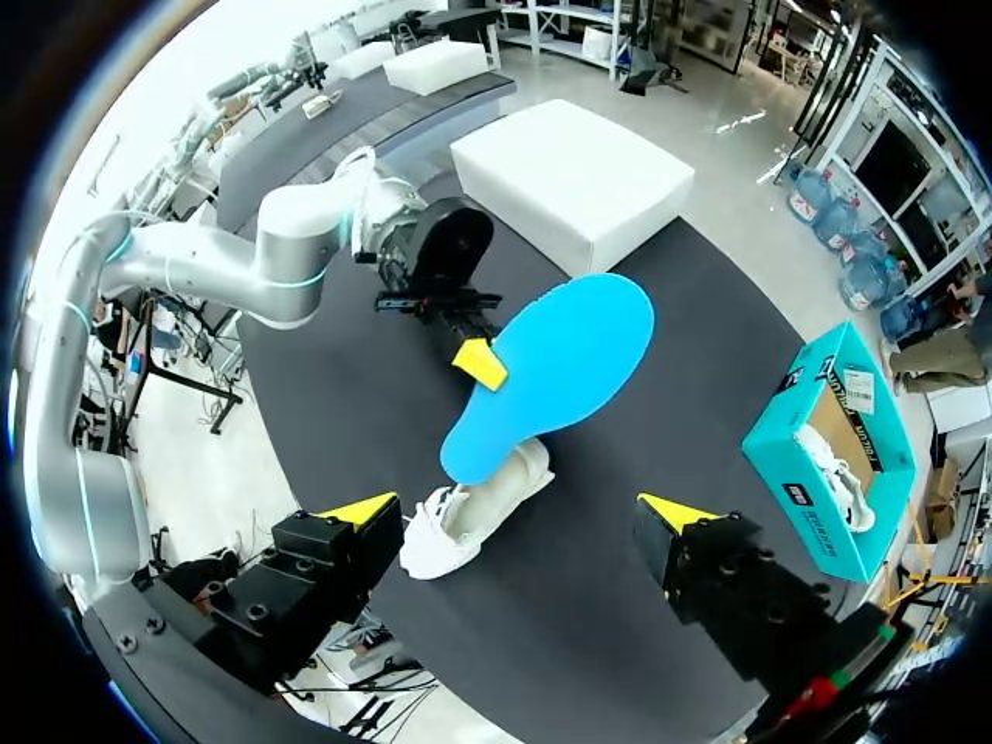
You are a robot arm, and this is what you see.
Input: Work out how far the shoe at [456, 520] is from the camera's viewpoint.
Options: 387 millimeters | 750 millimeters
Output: 387 millimeters
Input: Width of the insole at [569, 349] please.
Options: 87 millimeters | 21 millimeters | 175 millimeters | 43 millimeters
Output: 87 millimeters
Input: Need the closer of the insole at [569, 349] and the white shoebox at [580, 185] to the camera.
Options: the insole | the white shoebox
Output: the insole
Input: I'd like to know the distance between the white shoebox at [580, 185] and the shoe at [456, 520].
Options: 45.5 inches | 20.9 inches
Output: 20.9 inches
